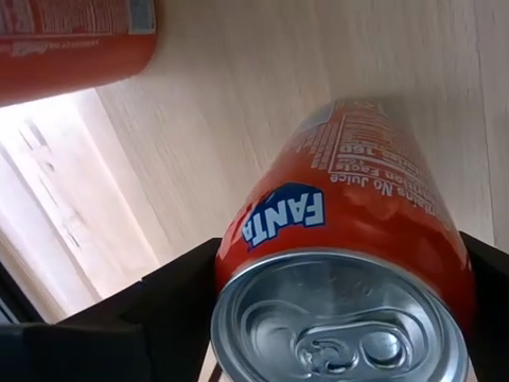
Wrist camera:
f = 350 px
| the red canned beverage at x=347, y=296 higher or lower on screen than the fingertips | lower |
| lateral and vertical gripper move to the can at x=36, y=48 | left by 0.089 m and up by 0.062 m |
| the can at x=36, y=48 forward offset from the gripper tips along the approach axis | 0.018 m |
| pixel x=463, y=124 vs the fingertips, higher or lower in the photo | higher |
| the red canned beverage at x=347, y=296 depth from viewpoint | 0.073 m |
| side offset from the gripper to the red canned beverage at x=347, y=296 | right by 0.002 m |
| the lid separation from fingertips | 0.034 m |
